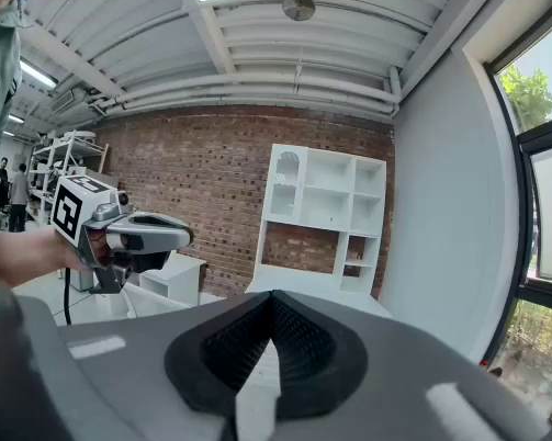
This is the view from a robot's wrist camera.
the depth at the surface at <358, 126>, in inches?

65.2 inches

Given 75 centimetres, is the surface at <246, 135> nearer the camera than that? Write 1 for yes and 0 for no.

0

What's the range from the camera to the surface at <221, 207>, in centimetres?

175.4 centimetres

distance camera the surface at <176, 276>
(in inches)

48.7 inches

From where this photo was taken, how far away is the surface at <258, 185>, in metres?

1.725 metres

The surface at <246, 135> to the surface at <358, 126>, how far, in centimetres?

130.0 centimetres

